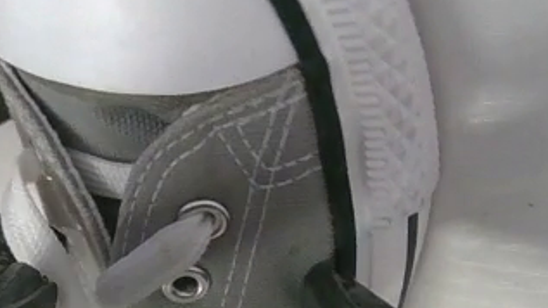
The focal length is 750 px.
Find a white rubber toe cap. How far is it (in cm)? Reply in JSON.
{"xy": [130, 11], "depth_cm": 11.5}
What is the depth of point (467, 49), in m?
0.129
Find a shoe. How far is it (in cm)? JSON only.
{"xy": [206, 49], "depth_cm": 11.5}
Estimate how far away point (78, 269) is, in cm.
14.7
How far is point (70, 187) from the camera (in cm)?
14.3
